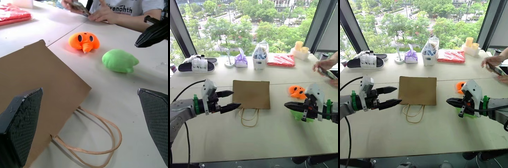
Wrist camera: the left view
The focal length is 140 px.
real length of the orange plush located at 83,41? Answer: roughly 100 mm
